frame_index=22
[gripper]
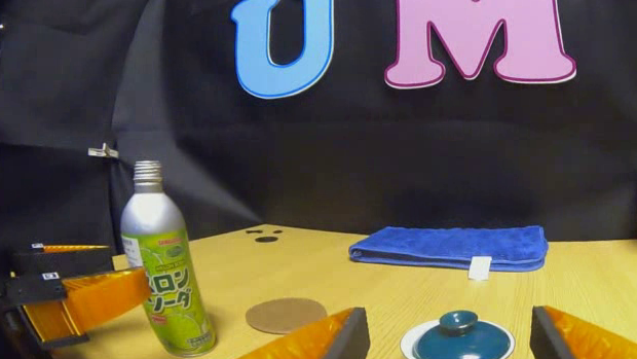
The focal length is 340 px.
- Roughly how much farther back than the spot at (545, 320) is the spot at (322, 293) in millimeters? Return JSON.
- {"answer_mm": 357}
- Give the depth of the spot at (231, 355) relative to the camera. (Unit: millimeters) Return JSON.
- {"answer_mm": 290}
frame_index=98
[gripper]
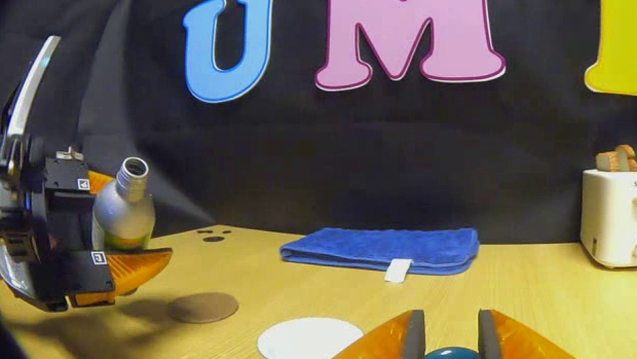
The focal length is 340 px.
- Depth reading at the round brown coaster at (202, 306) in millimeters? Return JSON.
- {"answer_mm": 415}
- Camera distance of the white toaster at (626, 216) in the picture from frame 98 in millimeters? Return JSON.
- {"answer_mm": 308}
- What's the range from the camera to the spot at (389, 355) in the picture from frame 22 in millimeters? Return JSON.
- {"answer_mm": 273}
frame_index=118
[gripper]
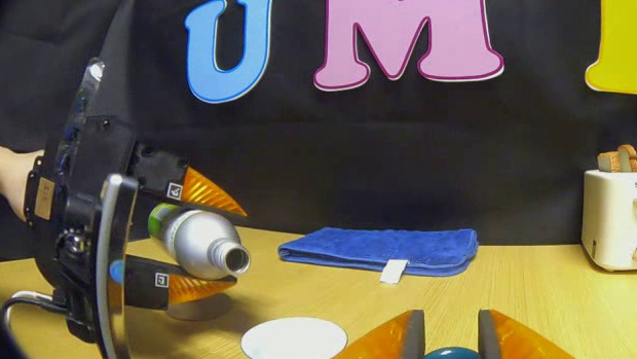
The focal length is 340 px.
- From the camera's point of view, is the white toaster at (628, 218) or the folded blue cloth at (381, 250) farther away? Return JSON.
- {"answer": "folded blue cloth"}
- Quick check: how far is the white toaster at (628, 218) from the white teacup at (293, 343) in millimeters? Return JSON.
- {"answer_mm": 455}
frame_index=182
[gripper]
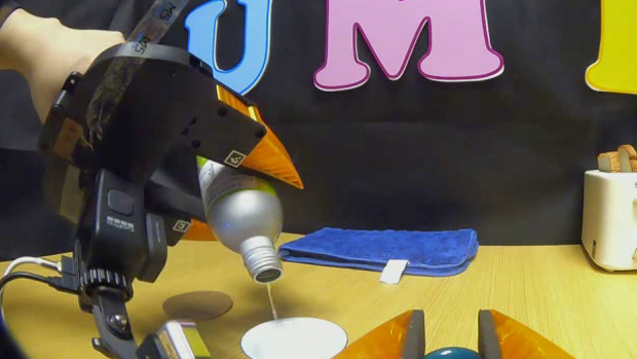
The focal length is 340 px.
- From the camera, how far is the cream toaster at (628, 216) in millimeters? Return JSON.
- {"answer_mm": 296}
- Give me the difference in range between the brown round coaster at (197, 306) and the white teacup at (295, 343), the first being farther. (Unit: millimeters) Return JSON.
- {"answer_mm": 166}
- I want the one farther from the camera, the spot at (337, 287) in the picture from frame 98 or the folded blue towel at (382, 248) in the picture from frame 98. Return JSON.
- {"answer": "folded blue towel at (382, 248) in the picture from frame 98"}
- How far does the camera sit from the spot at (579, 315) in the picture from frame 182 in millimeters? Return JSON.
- {"answer_mm": 252}
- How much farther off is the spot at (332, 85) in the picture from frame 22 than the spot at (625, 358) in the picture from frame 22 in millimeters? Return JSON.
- {"answer_mm": 682}
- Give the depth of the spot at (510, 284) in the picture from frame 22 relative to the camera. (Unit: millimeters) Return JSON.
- {"answer_mm": 394}
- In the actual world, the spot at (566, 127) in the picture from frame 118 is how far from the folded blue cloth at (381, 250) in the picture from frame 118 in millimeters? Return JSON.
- {"answer_mm": 440}
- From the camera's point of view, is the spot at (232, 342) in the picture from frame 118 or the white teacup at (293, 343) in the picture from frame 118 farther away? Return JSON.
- {"answer": "spot at (232, 342) in the picture from frame 118"}
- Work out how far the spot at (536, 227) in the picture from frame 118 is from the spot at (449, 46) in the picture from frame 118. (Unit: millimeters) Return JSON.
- {"answer_mm": 453}
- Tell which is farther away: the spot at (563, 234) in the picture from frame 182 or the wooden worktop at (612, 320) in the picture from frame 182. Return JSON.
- {"answer": "spot at (563, 234) in the picture from frame 182"}
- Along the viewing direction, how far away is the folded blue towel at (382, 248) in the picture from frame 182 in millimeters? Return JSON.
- {"answer_mm": 596}
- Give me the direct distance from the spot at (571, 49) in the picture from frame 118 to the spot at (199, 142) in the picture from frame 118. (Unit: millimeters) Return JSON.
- {"answer_mm": 961}
